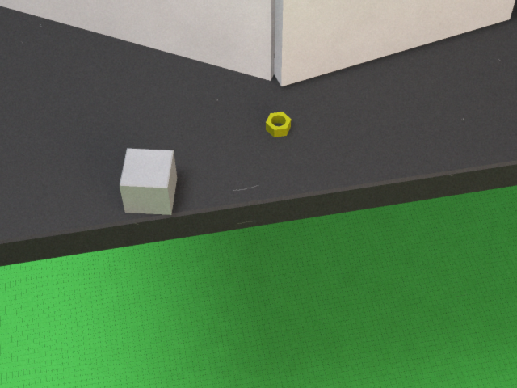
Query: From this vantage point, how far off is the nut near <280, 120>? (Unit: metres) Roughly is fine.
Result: 0.65 m
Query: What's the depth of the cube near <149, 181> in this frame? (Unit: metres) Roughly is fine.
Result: 0.58 m
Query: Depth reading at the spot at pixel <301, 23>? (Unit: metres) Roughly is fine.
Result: 0.62 m
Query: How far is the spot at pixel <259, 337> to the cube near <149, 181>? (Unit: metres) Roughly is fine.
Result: 1.04 m
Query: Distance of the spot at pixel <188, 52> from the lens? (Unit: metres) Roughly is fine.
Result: 0.69 m
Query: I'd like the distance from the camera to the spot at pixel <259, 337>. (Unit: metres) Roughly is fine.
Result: 1.59 m
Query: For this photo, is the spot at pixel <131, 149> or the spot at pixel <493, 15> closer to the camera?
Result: The spot at pixel <131, 149>
